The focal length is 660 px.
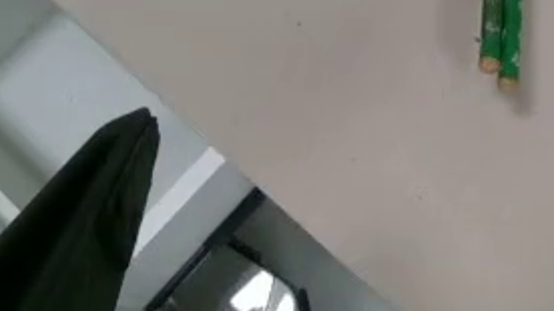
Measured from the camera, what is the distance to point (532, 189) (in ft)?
0.722

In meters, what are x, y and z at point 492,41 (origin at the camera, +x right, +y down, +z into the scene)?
(0.071, -0.037, 0.209)

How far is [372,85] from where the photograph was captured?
23.7cm

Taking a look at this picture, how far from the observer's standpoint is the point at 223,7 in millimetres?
252

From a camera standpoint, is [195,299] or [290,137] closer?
[290,137]

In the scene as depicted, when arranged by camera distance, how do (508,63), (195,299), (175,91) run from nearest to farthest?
(508,63)
(175,91)
(195,299)

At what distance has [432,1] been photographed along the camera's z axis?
0.786ft

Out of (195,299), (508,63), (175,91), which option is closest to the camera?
(508,63)

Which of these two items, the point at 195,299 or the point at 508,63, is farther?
the point at 195,299

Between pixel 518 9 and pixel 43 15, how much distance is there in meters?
0.593

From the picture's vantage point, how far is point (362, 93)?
237 mm

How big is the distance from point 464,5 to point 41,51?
0.567 m

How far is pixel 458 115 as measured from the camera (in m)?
0.230

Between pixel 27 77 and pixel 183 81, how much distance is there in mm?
512

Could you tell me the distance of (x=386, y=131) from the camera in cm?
23.3

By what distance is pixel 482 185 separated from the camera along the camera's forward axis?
0.732 ft

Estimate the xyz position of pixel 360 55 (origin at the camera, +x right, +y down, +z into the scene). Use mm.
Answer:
(31, -36, 240)

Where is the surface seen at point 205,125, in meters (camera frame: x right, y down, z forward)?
(-0.025, -0.011, 0.244)

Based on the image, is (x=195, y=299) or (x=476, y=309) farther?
(x=195, y=299)

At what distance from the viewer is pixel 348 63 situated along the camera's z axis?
240 millimetres

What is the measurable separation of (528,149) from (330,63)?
0.078m

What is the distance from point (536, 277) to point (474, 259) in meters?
0.022

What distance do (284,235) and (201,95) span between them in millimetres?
712
